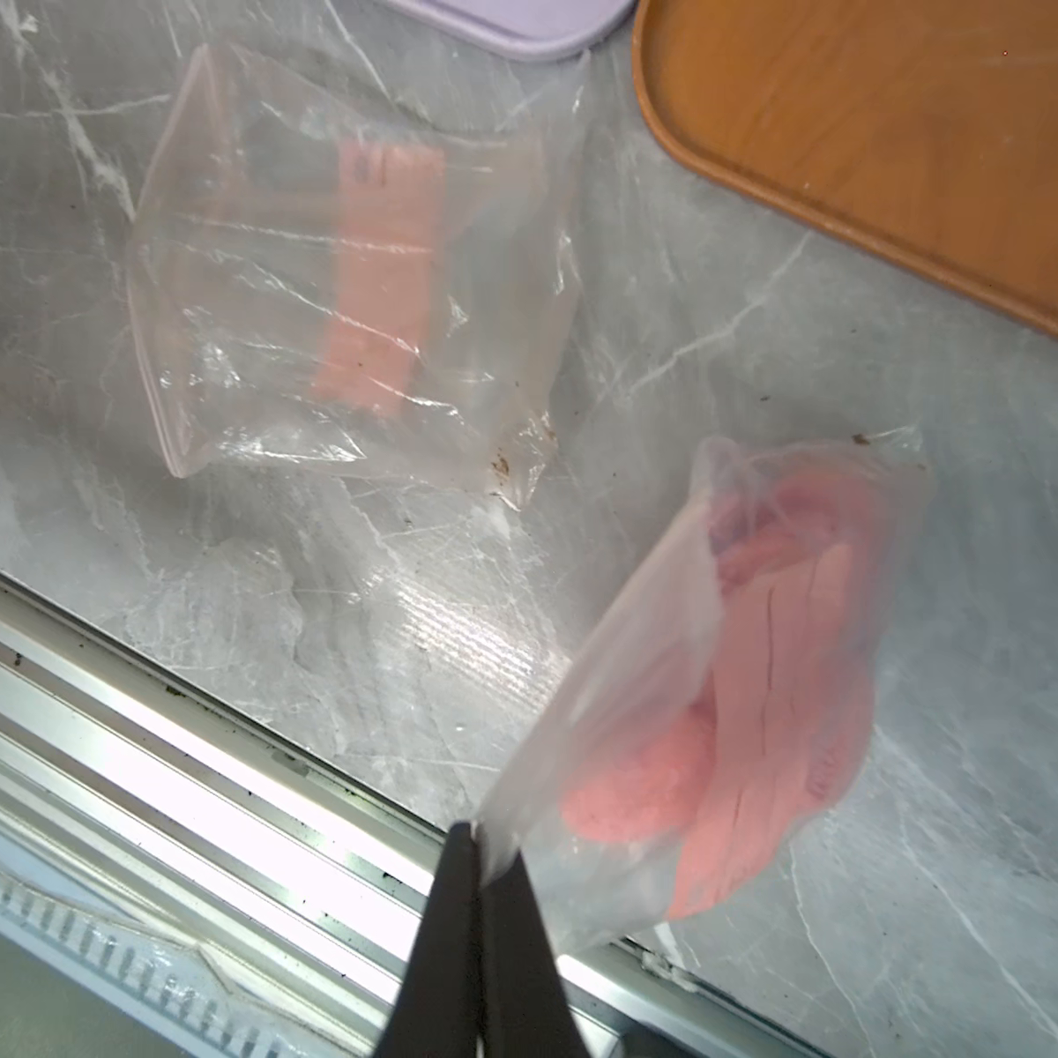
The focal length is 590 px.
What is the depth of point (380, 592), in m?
0.23
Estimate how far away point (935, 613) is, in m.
0.19
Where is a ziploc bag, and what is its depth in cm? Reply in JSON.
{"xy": [355, 288], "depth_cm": 21.2}
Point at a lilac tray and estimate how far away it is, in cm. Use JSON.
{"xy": [543, 41], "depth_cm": 18.7}
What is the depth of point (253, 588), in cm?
23.4
